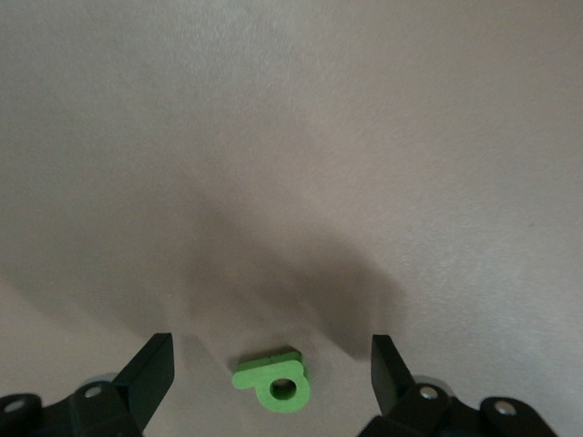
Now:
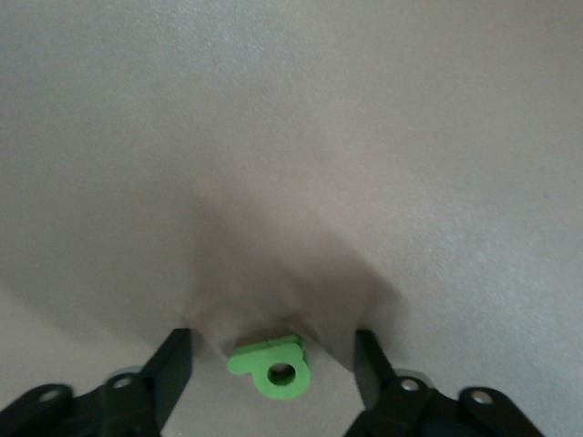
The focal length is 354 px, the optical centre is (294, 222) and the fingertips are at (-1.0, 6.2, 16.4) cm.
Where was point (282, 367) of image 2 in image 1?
[283, 382]
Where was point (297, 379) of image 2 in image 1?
[298, 393]
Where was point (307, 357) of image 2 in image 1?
[307, 373]
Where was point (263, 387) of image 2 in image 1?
[266, 401]
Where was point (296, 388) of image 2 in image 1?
[297, 402]
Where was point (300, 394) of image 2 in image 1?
[300, 408]
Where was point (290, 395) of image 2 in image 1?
[291, 408]
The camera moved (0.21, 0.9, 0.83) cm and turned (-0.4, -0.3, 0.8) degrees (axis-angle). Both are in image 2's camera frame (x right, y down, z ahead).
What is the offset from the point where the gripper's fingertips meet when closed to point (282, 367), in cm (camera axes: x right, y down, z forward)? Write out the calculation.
Same point in image 1: (283, 382)
Lens distortion: small
Without the rotation = (283, 382) rotated by (0.4, 0.3, -0.8) degrees = (287, 379)
Parallax in y = 379 − 367 = 12 px
Pixels from centre = 379 − 222 = 157 px
Depth = (focal length × move down − pixels from centre × move ahead) / parallax = (354 × 0.9 − 157 × 0.83) / 12 = (318.6 − 130.31) / 12 = 188.29 / 12 = 15.7 cm
Right of the camera = (x − centre x) × depth / focal length = (282 − 294) × 15.7 / 354 = -0.5 cm
Down from the camera = (y − centre y) × depth / focal length = (367 − 222) × 15.7 / 354 = 6.4 cm
Offset = (right, down, depth) − fingertips = (-0.5, 6.4, 15.7) − (-1.0, 6.2, 16.4) = (0.5, 0.2, -0.7) cm
Between the fingers? yes
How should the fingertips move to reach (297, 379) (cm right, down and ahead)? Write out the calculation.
Same point in image 1: (298, 393)
Lens distortion: small, but the shift is too small to rely on once the turn is undone
Depth by eye ≈ 14.5 cm
Right of the camera = (x − centre x) × depth / focal length = (297 − 294) × 14.5 / 354 = 0.1 cm
Down from the camera = (y − centre y) × depth / focal length = (379 − 222) × 14.5 / 354 = 6.4 cm
Offset = (right, down, depth) − fingertips = (0.1, 6.4, 14.5) − (-1.0, 6.2, 16.4) = (1.1, 0.2, -1.9) cm
Between the fingers? yes
